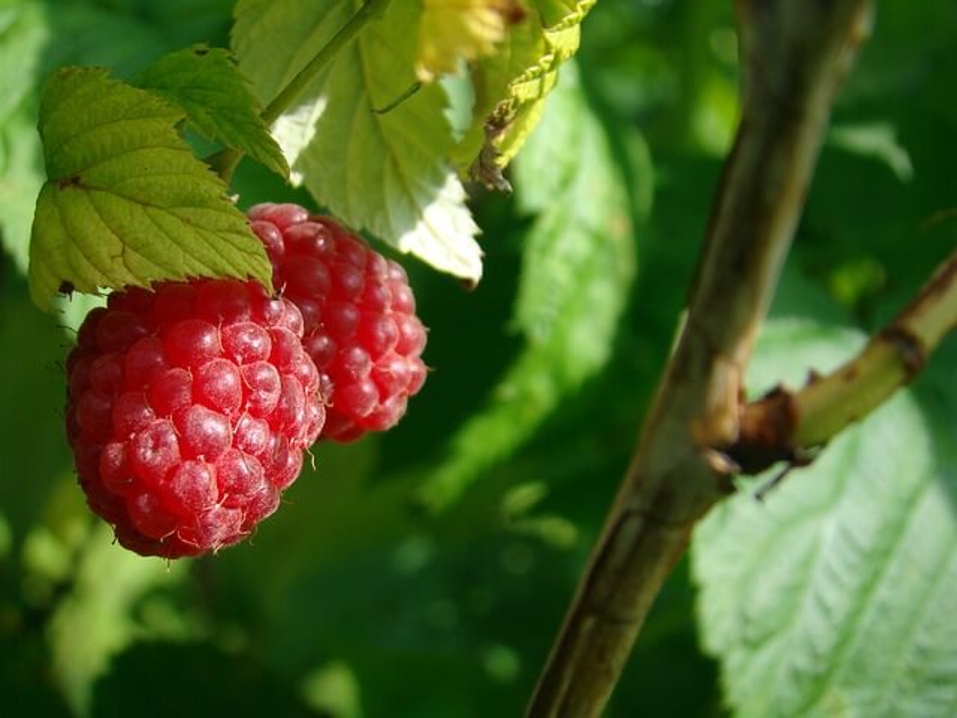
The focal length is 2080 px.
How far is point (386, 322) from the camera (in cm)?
16.3
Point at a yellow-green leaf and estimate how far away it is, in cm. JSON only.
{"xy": [126, 196], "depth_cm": 14.8}
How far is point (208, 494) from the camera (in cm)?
14.8
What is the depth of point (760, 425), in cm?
13.8
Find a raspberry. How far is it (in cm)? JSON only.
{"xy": [189, 412], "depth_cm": 14.9}
